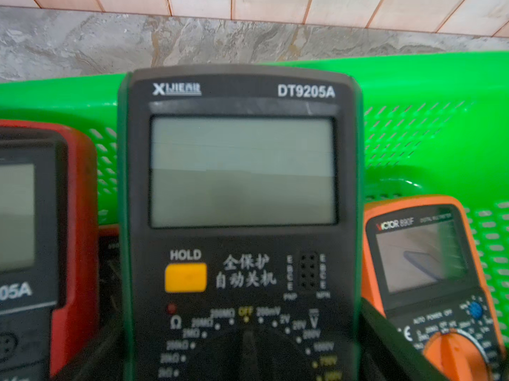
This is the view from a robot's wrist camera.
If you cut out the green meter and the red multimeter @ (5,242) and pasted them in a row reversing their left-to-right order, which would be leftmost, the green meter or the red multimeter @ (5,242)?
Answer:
the green meter
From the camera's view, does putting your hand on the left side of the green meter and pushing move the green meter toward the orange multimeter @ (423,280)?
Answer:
yes
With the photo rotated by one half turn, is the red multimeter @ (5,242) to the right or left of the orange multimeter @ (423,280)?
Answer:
right
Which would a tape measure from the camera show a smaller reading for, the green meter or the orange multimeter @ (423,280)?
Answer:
the green meter
